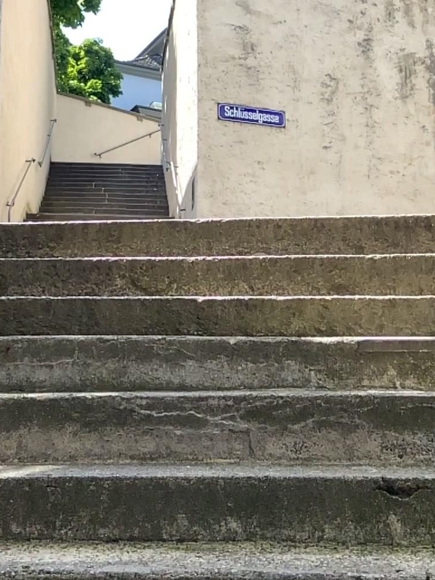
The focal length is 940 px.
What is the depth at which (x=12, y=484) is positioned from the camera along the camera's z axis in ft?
6.95

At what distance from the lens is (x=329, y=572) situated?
71.7 inches

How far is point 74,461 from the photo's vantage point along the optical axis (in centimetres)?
219

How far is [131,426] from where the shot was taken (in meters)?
2.36

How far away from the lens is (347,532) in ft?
6.43

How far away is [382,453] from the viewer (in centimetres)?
220

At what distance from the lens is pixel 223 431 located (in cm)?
232

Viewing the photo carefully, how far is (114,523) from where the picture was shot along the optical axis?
2011 millimetres
